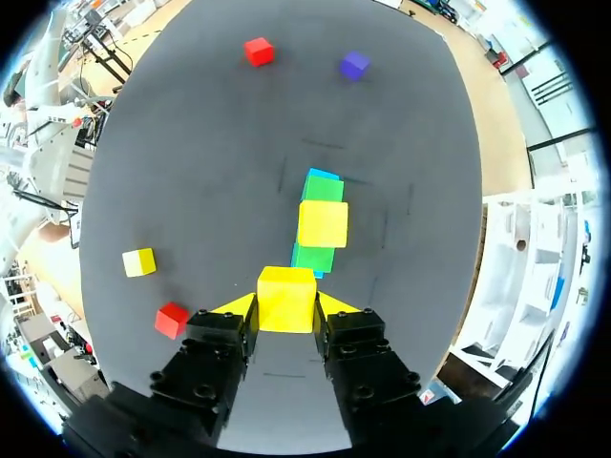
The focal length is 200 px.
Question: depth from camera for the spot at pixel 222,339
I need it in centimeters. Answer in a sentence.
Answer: The camera is separated from the spot at pixel 222,339 by 6.2 cm.

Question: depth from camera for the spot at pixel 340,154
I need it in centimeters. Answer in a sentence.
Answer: The camera is separated from the spot at pixel 340,154 by 22.3 cm.

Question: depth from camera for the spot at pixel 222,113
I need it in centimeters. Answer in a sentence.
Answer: The camera is separated from the spot at pixel 222,113 by 21.6 cm.

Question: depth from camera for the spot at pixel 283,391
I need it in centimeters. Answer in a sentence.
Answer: The camera is separated from the spot at pixel 283,391 by 21.6 cm.

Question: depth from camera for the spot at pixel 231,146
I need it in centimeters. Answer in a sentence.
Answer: The camera is separated from the spot at pixel 231,146 by 21.6 cm.

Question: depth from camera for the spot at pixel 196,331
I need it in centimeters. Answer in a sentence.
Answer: The camera is separated from the spot at pixel 196,331 by 6.1 cm.

